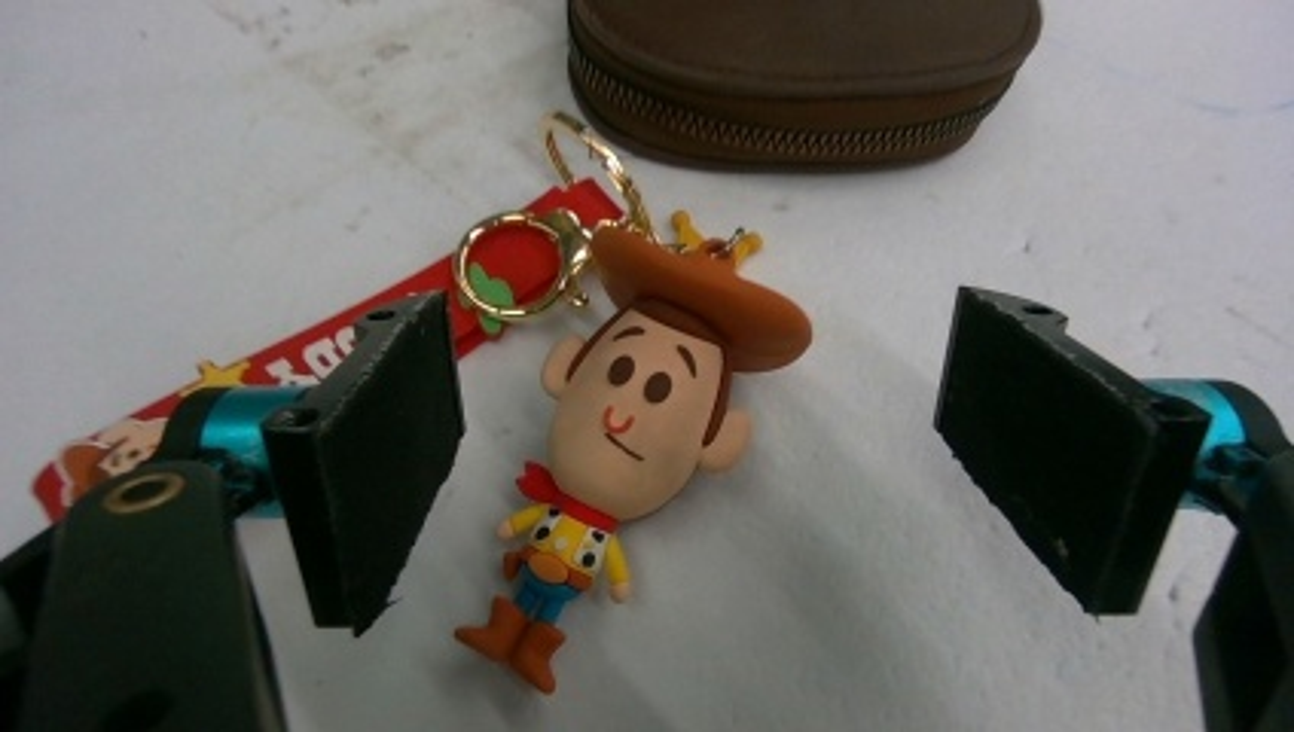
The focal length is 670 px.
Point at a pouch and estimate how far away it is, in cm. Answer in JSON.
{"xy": [715, 83], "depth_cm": 13.3}
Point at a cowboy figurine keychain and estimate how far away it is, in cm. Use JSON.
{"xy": [645, 428], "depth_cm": 9.8}
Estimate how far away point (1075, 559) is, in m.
0.076
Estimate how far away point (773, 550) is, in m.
0.111
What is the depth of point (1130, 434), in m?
0.068
